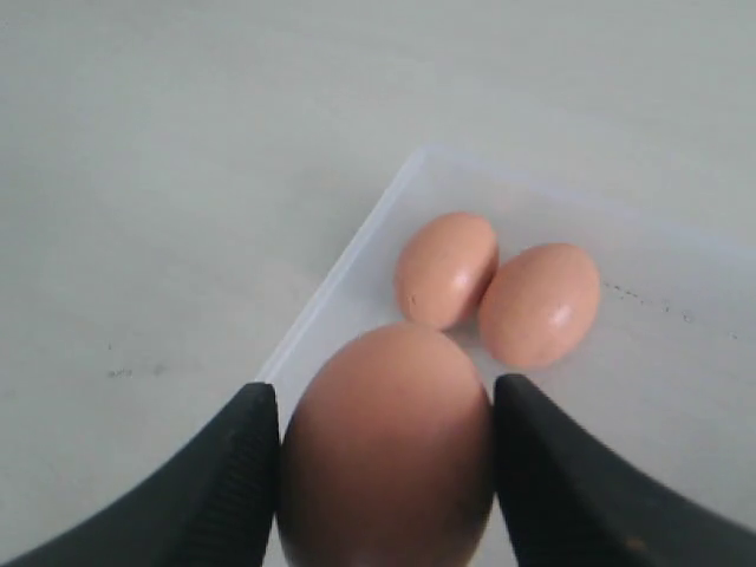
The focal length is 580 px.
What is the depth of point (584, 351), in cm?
25.9
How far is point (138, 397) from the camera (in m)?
0.310
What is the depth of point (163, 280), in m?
0.342
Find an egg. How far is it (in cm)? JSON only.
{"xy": [386, 448], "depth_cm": 9.7}
